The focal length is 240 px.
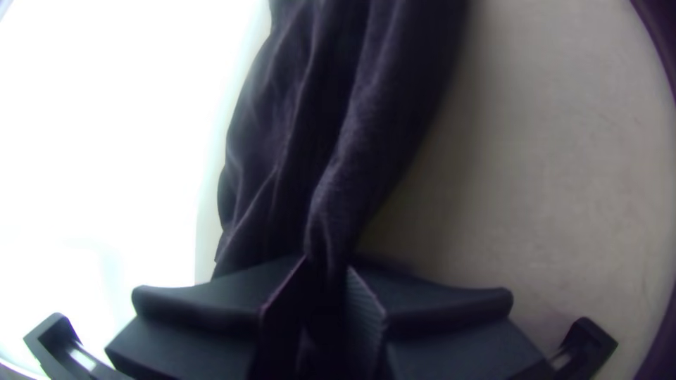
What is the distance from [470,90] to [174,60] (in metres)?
0.57

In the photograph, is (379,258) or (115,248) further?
(115,248)

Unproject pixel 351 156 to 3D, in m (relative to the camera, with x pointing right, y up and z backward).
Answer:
(0.011, 0.014, -0.089)

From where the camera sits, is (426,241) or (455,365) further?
(426,241)

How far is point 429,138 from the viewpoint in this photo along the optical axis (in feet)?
0.26

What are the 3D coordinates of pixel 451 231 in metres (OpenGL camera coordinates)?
(0.042, -0.012, -0.070)

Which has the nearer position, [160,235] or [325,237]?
[325,237]

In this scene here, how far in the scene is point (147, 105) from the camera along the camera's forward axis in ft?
1.30

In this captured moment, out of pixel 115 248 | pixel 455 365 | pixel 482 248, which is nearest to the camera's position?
pixel 455 365

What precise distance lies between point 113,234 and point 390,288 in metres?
0.57

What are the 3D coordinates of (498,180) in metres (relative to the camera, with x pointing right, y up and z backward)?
(0.054, 0.004, -0.060)

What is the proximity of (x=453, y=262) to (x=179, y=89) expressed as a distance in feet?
1.82

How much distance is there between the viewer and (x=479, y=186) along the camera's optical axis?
0.211 ft

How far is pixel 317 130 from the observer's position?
121 millimetres

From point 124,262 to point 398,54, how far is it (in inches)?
23.80

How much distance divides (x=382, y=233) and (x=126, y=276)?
0.58 meters

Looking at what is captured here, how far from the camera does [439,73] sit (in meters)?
0.07

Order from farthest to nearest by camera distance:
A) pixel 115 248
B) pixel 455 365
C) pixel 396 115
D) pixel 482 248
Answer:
1. pixel 115 248
2. pixel 396 115
3. pixel 482 248
4. pixel 455 365

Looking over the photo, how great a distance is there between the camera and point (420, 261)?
78 millimetres

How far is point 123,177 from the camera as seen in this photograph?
38.7cm

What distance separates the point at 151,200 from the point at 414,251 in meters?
0.53

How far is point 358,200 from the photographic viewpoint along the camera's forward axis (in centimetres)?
8.9

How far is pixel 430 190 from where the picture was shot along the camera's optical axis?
7.8cm
